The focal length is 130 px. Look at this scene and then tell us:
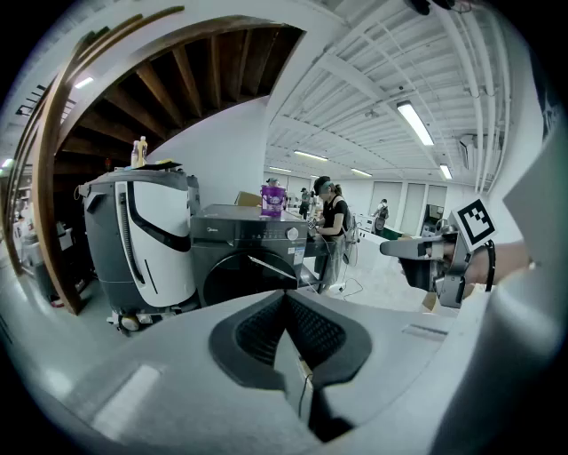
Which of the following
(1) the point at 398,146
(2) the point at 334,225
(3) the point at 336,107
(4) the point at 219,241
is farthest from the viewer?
(1) the point at 398,146

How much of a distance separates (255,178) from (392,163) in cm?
479.0

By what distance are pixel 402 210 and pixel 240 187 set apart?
6.46 metres

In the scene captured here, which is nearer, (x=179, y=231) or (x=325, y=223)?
(x=179, y=231)

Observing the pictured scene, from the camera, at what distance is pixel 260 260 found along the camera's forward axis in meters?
0.61

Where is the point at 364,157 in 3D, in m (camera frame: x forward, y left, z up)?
(3.767, -2.640, 2.255)

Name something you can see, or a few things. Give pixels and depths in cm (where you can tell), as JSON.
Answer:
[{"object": "dark washing machine", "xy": [252, 253], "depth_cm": 60.7}, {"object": "purple bottle", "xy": [272, 198], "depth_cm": 81.2}, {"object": "white-and-grey appliance", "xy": [146, 235]}]

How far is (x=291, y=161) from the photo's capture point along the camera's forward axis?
16.900 feet

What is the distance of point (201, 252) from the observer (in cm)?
56.8

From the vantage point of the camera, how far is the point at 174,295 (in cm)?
66.9

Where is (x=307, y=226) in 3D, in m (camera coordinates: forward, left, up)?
(0.727, -0.128, -0.001)

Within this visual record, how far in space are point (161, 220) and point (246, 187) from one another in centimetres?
155.0

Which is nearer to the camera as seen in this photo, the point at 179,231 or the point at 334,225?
the point at 179,231

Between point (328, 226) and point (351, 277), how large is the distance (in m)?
1.45

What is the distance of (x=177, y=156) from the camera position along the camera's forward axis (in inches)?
54.10

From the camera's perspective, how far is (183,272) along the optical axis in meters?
0.72

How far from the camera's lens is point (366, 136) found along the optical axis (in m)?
2.56

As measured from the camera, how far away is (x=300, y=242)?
0.73 meters
